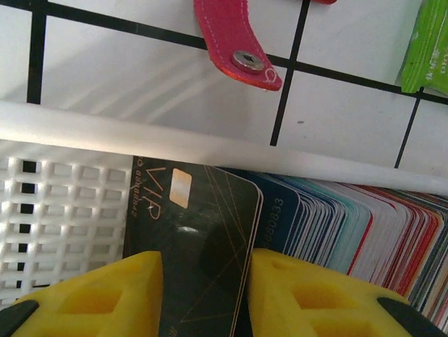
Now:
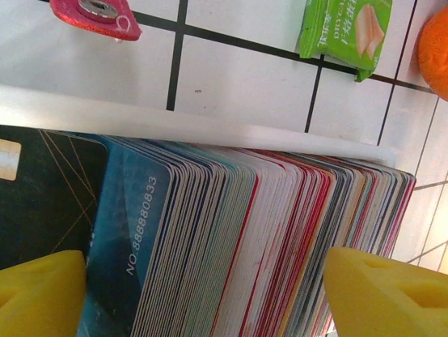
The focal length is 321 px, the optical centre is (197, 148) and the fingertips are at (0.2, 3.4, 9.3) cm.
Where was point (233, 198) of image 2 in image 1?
[348, 235]
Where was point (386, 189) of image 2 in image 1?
out of view
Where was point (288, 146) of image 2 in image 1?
[392, 183]
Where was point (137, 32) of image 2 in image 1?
[280, 83]
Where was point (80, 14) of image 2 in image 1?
[235, 67]
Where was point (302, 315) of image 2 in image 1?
out of view
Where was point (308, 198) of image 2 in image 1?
[414, 237]
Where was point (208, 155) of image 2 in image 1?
[324, 191]
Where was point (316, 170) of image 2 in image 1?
[424, 211]
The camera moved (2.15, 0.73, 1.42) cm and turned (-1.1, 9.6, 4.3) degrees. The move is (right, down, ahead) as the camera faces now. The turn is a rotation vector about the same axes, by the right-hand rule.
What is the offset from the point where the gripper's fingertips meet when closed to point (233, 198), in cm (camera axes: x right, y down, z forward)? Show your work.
Match in image 1: (348, 235)
Lens distortion: small
With the camera's turn undone = (348, 235) rotated by (1.1, -9.6, -4.3) degrees = (291, 214)
Shift in x = 291 - 233 = 58 px
Pixels from centre = 291 - 197 = 94 px
Depth = (focal length * move right - pixels from centre * move ahead) / shift = (321 * 2.15 - 94 * 1.42) / 58 = (690.15 - 133.48) / 58 = 556.67 / 58 = 9.6 cm
Right of the camera = (x - centre x) * depth / focal length = (233 - 197) * 9.6 / 321 = 1.1 cm
Down from the camera = (y - centre y) * depth / focal length = (198 - 148) * 9.6 / 321 = 1.5 cm
Offset = (right, down, depth) - fingertips = (1.1, 1.5, 9.6) - (0.2, 3.4, 9.3) = (0.9, -1.9, 0.3) cm
Between the fingers? maybe
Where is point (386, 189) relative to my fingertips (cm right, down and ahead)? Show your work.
Match in image 1: out of view, so can't triangulate
Estimated depth ~ 15.2 cm
Right of the camera ~ 9.1 cm
Down from the camera ~ 2.0 cm
Offset = (right, down, depth) - fingertips = (9.1, 2.0, 15.2) - (0.2, 3.4, 9.3) = (8.9, -1.4, 5.9) cm
Between the fingers? no
